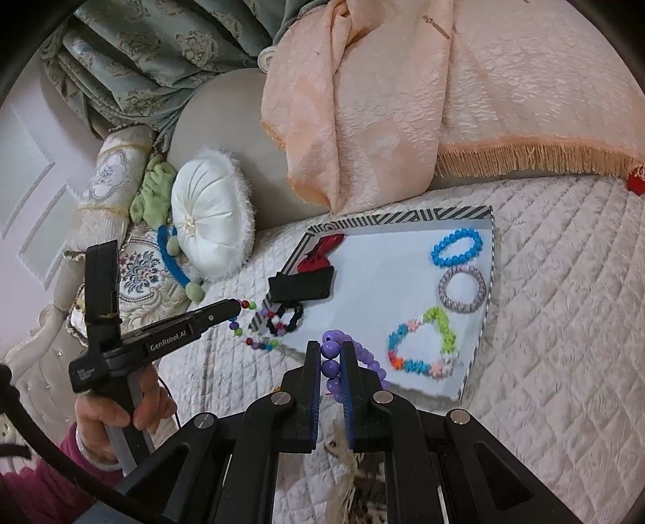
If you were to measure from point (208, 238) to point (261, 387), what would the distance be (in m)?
0.447

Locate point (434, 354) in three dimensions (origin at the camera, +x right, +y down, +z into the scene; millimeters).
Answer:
(110, 68, 226)

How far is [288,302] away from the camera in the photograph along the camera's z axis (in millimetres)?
407

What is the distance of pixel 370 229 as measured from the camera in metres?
0.395

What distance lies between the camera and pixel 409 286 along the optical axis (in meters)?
0.295

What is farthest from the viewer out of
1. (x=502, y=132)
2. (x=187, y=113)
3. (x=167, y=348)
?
(x=187, y=113)

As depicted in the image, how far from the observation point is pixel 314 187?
0.490m

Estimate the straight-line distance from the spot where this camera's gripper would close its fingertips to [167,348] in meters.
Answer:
0.118

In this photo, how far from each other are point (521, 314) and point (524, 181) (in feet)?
0.752

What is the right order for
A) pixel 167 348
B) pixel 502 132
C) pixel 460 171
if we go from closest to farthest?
pixel 167 348
pixel 502 132
pixel 460 171

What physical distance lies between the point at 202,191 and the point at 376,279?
50.7cm

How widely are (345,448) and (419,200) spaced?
0.382 metres

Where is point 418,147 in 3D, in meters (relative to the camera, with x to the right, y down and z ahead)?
(0.138, -0.205, 0.307)

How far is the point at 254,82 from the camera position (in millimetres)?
426

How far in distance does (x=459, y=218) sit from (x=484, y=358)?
182 millimetres

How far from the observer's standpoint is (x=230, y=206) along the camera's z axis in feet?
1.843

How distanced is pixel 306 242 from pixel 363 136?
224 millimetres

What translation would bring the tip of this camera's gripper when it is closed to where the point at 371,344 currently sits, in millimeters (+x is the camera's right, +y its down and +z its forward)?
(53, 31, 151)

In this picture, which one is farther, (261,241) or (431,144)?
(261,241)

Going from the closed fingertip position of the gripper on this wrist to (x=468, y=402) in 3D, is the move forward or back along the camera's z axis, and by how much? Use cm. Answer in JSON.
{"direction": "forward", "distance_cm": 4.9}

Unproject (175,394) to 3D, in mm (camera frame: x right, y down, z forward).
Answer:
(-368, 268, 491)

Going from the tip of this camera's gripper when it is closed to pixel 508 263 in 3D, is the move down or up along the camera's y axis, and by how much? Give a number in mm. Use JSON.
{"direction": "up", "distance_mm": 62}

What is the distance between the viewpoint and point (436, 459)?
0.187 feet

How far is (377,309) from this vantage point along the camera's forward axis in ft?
1.001

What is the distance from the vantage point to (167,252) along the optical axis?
760mm

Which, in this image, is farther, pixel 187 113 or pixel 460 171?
pixel 187 113
